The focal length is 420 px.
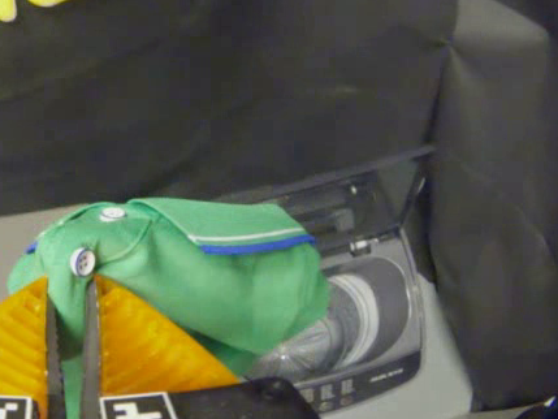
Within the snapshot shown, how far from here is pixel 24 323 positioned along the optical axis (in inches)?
4.05

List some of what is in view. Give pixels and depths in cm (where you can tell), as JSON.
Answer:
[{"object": "small grey toy washing machine", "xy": [377, 344]}, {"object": "green shirt", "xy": [200, 272], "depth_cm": 15.1}]

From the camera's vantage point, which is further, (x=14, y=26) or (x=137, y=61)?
(x=137, y=61)

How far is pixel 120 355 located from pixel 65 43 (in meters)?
0.624

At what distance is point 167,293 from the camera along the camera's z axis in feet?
0.474

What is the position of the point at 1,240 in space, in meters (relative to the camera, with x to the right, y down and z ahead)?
(-0.325, 0.057, 0.429)

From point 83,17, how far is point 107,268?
555 millimetres

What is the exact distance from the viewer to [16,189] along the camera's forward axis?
854 millimetres

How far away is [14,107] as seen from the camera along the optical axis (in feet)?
2.032

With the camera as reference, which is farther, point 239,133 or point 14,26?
point 239,133

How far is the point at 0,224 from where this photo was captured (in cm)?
43.8

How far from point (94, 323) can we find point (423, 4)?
0.862 meters

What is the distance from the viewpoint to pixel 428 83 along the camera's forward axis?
918 millimetres

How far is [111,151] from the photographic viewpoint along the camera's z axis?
852 millimetres

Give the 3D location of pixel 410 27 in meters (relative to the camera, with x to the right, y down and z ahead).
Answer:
(0.314, -0.381, 0.774)

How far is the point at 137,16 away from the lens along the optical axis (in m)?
0.548

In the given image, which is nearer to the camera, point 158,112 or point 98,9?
point 98,9

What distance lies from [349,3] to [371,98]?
0.987 ft
